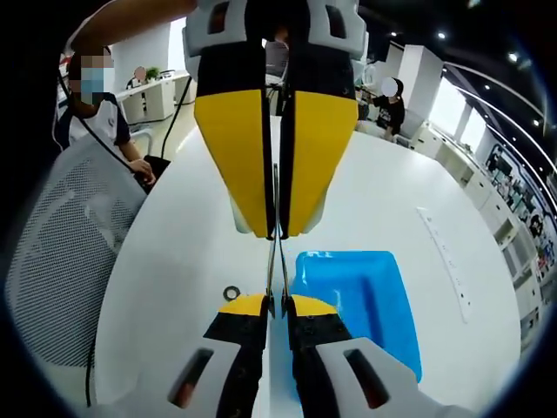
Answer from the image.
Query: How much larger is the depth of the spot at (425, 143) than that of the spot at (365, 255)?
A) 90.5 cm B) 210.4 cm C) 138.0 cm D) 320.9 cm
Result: B
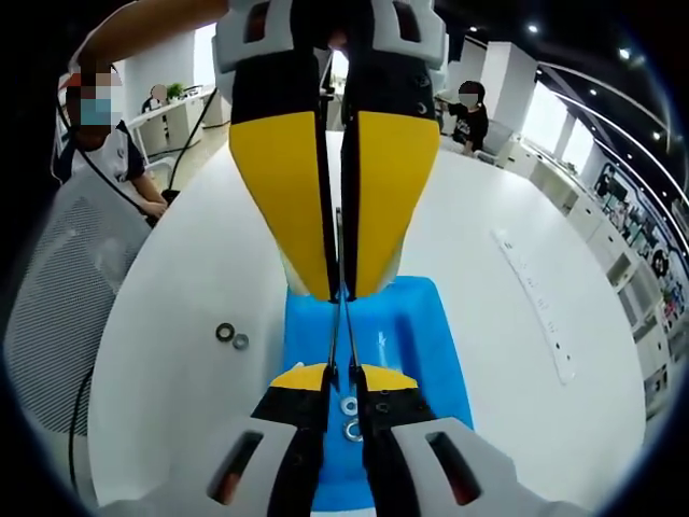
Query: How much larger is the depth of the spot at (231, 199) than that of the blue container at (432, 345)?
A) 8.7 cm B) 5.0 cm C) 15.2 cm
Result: C
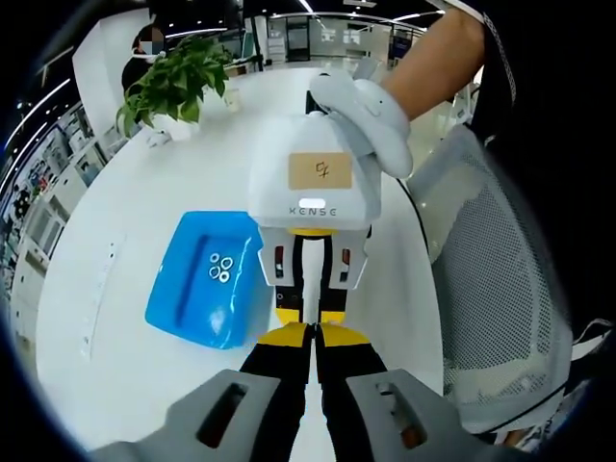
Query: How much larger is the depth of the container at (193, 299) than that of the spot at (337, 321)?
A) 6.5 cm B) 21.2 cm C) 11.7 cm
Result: A
